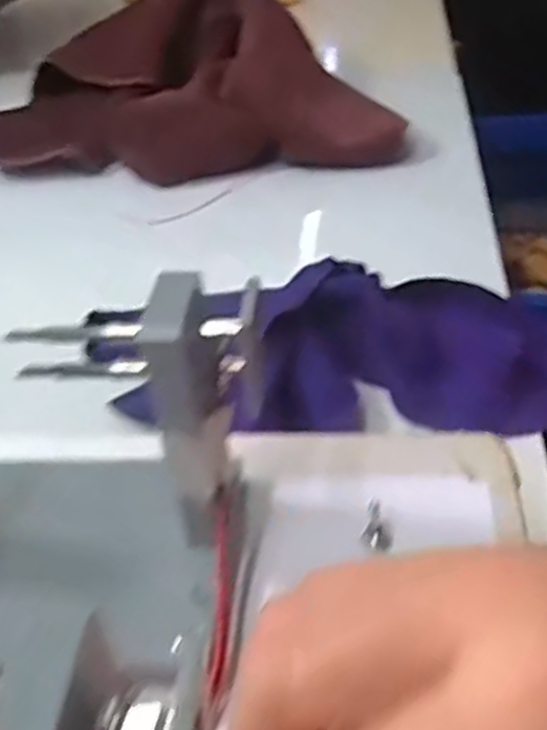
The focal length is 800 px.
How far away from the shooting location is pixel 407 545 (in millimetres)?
231

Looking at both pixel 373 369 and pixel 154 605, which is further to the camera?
pixel 373 369

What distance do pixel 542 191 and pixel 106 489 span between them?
1395 mm

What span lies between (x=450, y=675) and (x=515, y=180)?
4.760ft

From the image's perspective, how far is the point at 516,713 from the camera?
135 millimetres

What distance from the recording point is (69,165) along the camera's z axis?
58.1cm

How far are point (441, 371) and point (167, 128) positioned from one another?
302mm

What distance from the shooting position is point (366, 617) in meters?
0.15

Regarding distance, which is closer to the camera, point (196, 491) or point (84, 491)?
point (196, 491)

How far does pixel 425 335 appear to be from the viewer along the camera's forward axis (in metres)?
0.39

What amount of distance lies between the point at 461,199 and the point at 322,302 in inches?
8.94

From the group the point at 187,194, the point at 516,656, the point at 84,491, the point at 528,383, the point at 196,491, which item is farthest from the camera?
the point at 187,194

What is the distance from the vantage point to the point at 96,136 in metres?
0.58

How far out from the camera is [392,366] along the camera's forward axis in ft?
1.24

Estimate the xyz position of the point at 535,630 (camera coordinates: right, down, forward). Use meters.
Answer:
(0.047, 0.048, 0.143)

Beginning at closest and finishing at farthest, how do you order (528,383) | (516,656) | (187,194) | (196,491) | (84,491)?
(516,656) < (196,491) < (84,491) < (528,383) < (187,194)

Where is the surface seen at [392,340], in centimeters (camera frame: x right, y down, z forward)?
(5.7, -1.2, 38.4)

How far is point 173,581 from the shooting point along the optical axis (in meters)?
0.21

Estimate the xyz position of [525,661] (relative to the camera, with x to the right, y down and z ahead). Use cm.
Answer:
(4.4, 5.2, 14.0)

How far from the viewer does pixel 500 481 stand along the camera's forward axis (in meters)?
0.24

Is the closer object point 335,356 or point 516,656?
point 516,656

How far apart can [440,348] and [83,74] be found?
438 millimetres

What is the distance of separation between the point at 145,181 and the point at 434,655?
0.48 metres
